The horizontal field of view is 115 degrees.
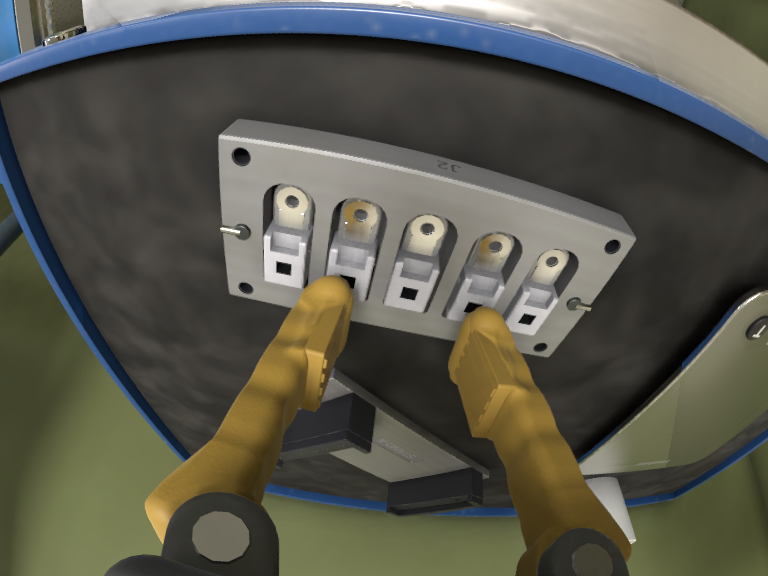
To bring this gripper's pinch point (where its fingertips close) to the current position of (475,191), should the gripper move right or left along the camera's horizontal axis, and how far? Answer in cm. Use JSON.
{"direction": "right", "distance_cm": 2.1}

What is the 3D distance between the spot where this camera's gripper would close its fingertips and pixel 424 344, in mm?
56

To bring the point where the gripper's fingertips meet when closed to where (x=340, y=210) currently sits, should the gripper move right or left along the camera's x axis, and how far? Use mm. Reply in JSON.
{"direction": "left", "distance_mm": 22}

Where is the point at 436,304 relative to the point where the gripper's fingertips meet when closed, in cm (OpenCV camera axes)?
(1.3, -0.8, 1.0)

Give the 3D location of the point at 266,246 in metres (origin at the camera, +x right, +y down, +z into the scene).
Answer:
(-0.041, -0.014, 0.128)

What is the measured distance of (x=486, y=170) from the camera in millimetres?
120

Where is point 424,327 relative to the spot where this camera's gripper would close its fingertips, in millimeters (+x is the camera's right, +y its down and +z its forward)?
(10, 1, 20)

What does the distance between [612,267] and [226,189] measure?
0.138 metres

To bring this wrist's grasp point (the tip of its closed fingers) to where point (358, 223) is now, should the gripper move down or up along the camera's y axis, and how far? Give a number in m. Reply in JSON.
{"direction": "up", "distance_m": 0.036}

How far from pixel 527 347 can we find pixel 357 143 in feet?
0.360

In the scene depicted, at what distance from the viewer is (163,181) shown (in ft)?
0.437

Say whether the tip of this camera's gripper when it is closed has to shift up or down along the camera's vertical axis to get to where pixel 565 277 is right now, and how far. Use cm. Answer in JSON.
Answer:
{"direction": "up", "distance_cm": 1.9}

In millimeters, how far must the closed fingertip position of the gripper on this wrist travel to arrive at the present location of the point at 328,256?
39

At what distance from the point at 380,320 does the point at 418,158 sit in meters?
0.067

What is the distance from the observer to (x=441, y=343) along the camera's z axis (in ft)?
0.610

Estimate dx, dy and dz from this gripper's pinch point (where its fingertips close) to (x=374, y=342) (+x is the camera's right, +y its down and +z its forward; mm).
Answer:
(-12, 12, 55)

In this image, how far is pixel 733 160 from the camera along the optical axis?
0.327 feet

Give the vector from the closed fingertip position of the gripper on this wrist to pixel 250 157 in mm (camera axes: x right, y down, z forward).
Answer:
(-48, -55, -26)

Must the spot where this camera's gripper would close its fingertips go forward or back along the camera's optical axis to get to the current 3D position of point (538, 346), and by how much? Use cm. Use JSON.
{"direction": "forward", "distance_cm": 2.7}

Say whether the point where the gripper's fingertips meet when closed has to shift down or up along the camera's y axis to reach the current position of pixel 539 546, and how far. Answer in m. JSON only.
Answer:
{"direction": "down", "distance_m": 0.037}
